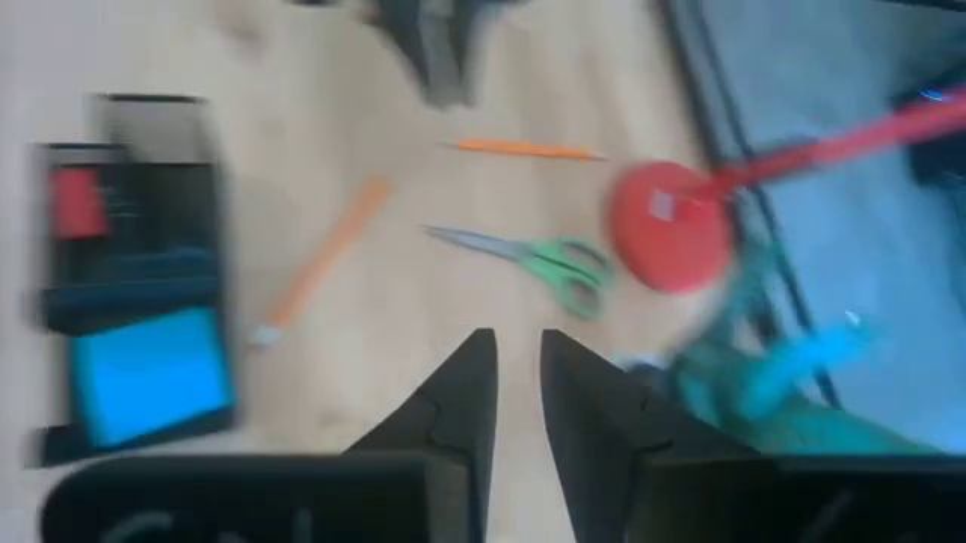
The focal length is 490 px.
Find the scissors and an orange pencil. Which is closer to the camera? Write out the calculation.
Scissors: at (571, 266), depth: about 48.1 cm
Orange pencil: at (370, 198), depth: about 43.2 cm
Depths: 43.2 < 48.1
Answer: orange pencil
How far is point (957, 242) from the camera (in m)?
1.990
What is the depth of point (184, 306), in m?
0.351
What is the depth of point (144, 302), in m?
0.338
